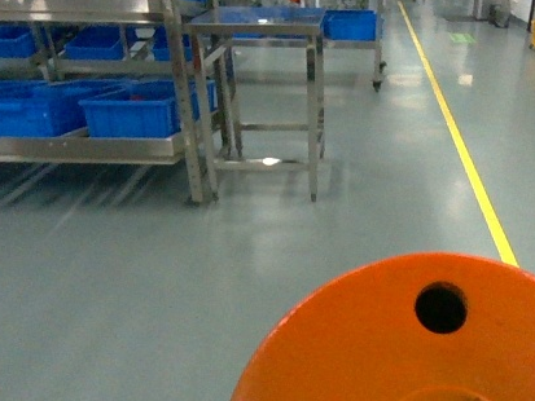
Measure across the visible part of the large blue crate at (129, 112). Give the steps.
Real span ≈ 35.9 cm
Opposite edges: (88, 120), (176, 105)
Apparent span = sqrt((176 - 88)^2 + (120 - 105)^2) = 89 px
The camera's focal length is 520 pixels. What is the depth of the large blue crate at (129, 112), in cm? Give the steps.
Depth = focal length * real span / apparent span = 520 * 35.9 / 89 = 209.8 cm
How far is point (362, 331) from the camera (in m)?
0.080
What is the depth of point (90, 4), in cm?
185.9
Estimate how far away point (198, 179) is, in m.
2.365
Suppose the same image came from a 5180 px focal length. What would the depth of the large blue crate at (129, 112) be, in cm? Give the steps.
Depth = focal length * real span / apparent span = 5180 * 35.9 / 89 = 2089.5 cm
